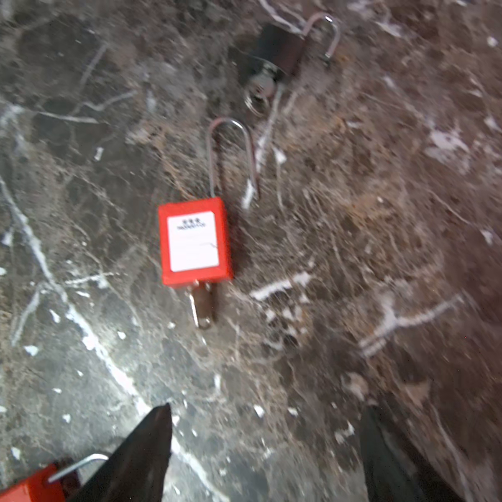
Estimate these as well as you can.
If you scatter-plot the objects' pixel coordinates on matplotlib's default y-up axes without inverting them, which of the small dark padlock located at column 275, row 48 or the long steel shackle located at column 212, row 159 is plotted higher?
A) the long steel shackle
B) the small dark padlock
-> A) the long steel shackle
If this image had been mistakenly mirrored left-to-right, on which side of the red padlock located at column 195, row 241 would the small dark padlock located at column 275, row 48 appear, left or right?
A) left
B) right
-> A) left
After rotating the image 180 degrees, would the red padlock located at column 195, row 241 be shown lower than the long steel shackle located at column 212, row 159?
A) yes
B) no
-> B) no
